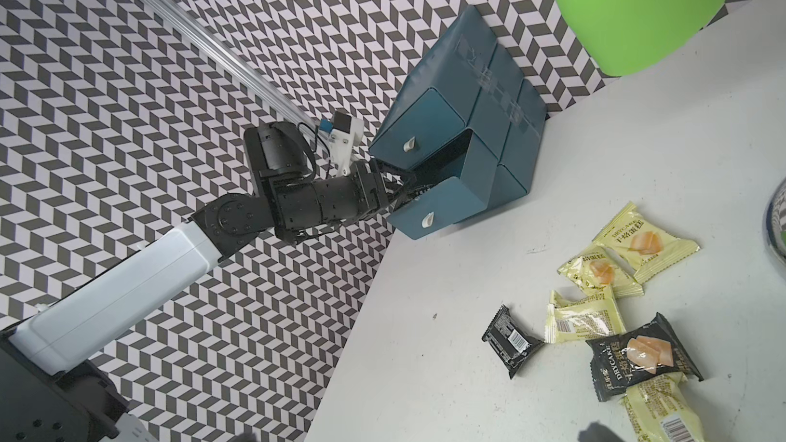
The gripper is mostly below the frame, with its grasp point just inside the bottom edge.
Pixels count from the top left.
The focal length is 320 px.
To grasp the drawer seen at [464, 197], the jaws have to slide right.
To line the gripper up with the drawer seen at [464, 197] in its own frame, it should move 96 mm to the right and 58 mm down.
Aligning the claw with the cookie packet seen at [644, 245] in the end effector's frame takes 233 mm to the right and 44 mm down.
